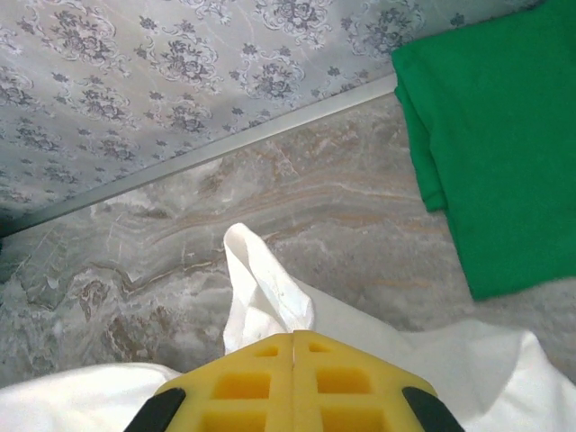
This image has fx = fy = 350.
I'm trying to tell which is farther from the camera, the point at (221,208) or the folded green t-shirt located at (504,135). The point at (221,208).
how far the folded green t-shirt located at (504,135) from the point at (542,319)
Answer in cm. Around 12.6 cm.
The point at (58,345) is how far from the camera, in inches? Around 17.1 in.
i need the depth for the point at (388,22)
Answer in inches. Around 11.9 in.
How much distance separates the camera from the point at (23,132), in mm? Around 403 mm.
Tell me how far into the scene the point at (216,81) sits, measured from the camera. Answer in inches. Around 13.8 in.
